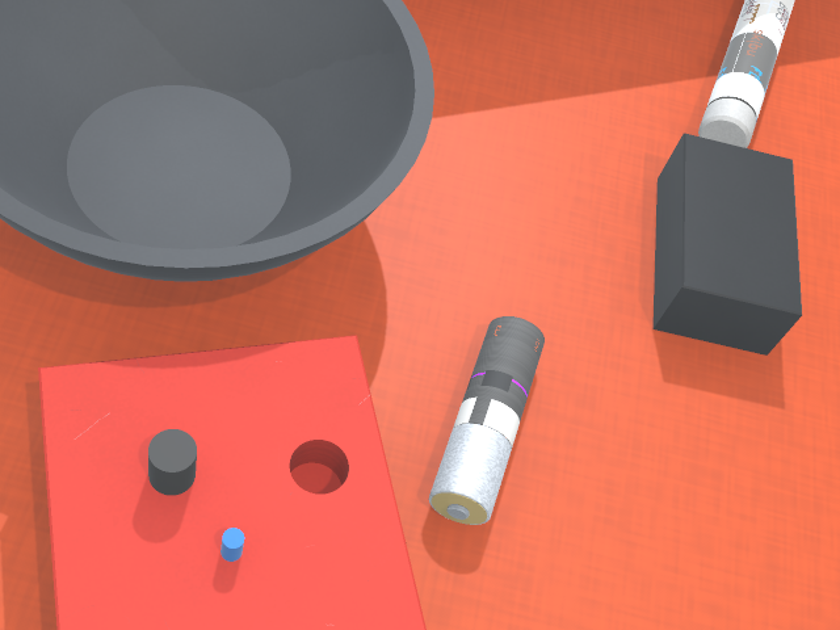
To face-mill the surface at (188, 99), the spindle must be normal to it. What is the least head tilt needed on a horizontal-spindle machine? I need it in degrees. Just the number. 90
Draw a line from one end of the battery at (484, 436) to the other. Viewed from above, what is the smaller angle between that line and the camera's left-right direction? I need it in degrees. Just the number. 72
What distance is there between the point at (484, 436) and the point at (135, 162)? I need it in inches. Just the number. 4
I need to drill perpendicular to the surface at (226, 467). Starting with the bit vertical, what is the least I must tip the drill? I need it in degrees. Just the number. 0
